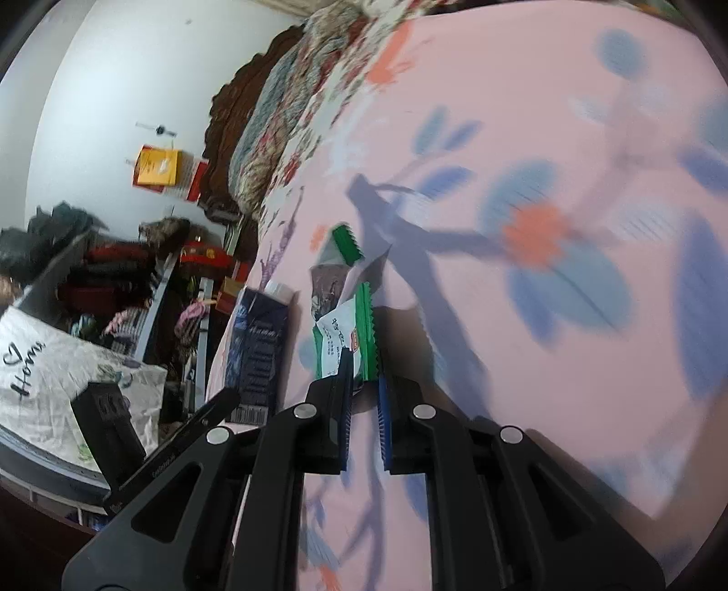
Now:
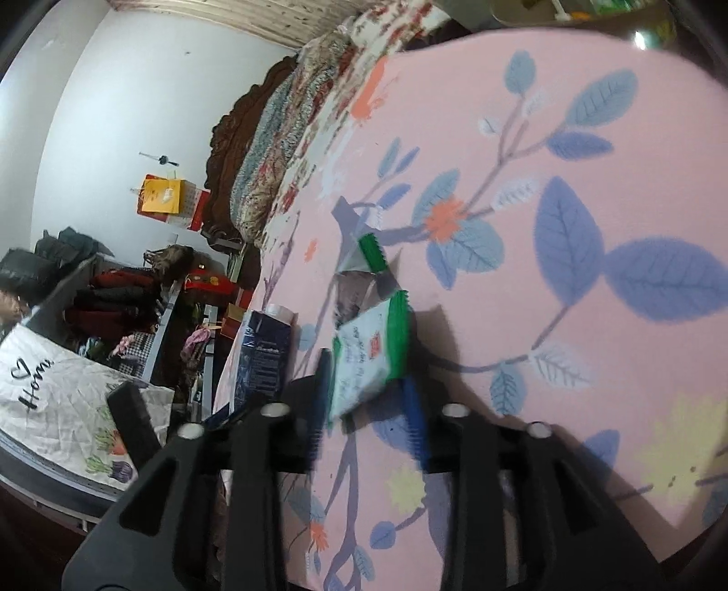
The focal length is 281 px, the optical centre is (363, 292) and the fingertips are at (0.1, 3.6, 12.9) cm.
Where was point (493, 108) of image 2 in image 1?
[590, 87]
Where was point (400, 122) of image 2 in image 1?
[441, 87]
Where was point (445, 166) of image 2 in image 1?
[525, 152]
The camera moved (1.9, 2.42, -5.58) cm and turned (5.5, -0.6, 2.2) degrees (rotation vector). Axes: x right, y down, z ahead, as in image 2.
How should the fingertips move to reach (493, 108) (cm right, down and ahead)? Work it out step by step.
Same point in image 1: (590, 87)
Lens distortion: too large to triangulate
Depth by eye ≈ 12.6 cm
Right of the camera ≈ 7.6 cm
Down from the camera ≈ -10.9 cm
Offset = (right, down, depth) - fingertips = (7.6, -10.9, 12.6) - (0.1, 3.6, 12.9) = (7.5, -14.5, -0.3) cm
Would the fingertips close on that exact spot? no
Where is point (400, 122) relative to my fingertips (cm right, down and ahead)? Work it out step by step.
Same point in image 1: (441, 87)
Lens distortion: too large to triangulate
Depth by eye ≈ 22.6 cm
Right of the camera ≈ 3.4 cm
Down from the camera ≈ -16.0 cm
Offset = (right, down, depth) - fingertips = (3.4, -16.0, 22.6) - (0.1, 3.6, 12.9) = (3.3, -19.6, 9.7) cm
Would the fingertips close on that exact spot? no
